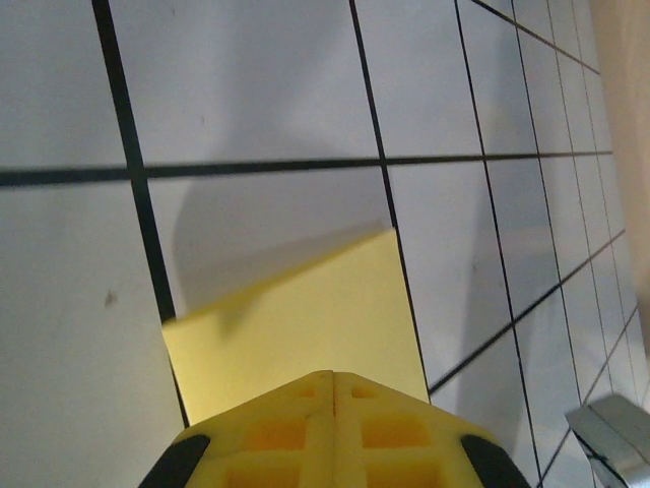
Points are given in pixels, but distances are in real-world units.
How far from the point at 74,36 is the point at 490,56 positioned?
0.806 feet

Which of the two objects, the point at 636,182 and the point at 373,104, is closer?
the point at 373,104

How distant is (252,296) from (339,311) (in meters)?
0.04

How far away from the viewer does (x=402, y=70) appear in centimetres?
18.3

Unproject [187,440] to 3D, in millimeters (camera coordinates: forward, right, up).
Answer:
(63, -22, -31)

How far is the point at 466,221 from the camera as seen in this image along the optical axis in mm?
212

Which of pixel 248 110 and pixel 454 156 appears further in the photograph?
pixel 454 156

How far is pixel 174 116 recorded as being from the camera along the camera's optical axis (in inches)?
4.12

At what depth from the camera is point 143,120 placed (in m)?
0.10

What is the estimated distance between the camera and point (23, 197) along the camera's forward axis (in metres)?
0.08

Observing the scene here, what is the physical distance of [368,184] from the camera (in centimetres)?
15.8

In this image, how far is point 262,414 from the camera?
72mm

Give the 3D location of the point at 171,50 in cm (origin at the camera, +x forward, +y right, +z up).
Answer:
(10.6, -4.0, 5.2)

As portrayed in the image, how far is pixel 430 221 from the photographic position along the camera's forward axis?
186 mm

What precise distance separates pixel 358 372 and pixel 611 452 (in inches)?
3.70

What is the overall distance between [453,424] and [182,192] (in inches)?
3.23

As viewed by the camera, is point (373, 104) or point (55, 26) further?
point (373, 104)

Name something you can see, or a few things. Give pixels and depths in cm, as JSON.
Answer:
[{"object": "paper", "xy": [305, 315], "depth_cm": 12.8}]
